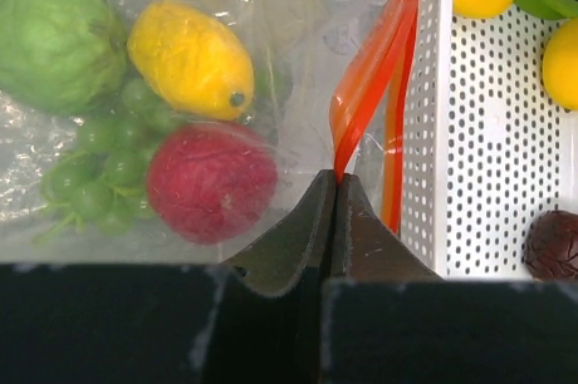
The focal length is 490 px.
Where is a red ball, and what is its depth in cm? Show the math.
Position in the image: (210, 182)
Opposite edges: (168, 223), (255, 135)
Size in the image = sqrt((255 - 168)^2 + (223 - 135)^2) = 124 px
Physical size: about 6.7 cm
Distance from the camera = focal length * physical size / size in the image = 490 * 6.7 / 124 = 26.5 cm
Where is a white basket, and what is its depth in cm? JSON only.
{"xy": [495, 157], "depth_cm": 43.8}
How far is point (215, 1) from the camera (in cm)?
33.8
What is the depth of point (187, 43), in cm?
26.3
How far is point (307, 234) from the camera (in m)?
0.095
